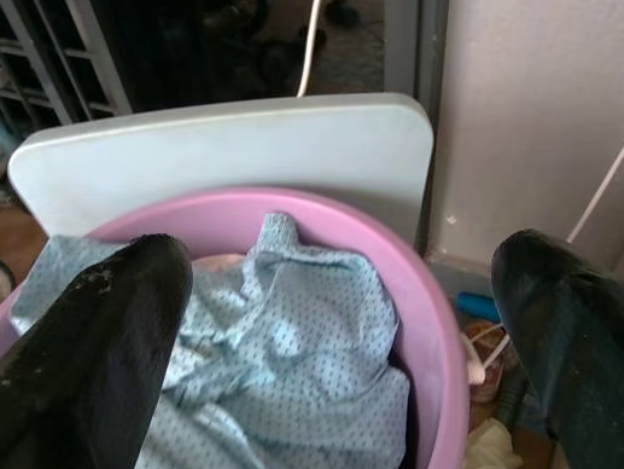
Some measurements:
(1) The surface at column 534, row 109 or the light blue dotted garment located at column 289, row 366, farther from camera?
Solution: surface at column 534, row 109
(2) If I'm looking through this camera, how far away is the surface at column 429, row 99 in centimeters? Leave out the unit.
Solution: 76.9
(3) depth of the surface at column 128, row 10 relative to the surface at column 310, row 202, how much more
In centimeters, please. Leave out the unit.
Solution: 66.3
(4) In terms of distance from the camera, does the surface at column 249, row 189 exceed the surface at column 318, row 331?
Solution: Yes
